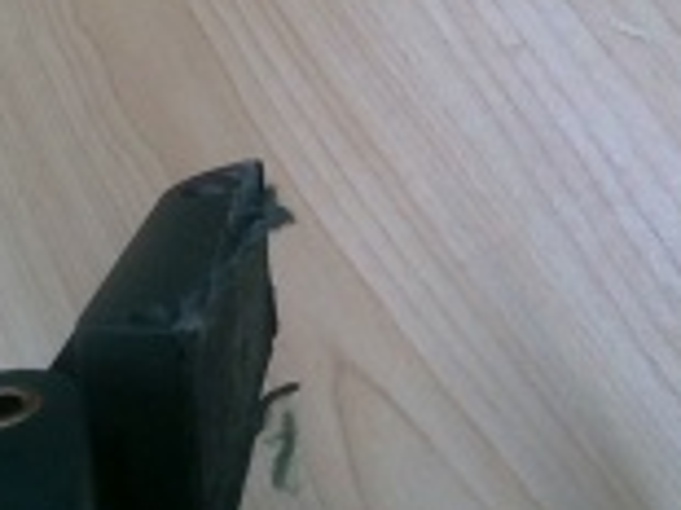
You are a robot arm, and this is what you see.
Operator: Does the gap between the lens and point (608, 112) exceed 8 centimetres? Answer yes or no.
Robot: Yes.
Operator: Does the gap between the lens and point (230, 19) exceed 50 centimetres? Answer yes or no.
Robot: No.
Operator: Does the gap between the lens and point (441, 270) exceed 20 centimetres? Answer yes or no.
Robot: No.
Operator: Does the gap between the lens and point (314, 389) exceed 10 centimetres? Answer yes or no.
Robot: Yes.
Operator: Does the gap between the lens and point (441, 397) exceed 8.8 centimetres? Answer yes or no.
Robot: Yes.
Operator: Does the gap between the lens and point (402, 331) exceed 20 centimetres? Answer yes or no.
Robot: No.
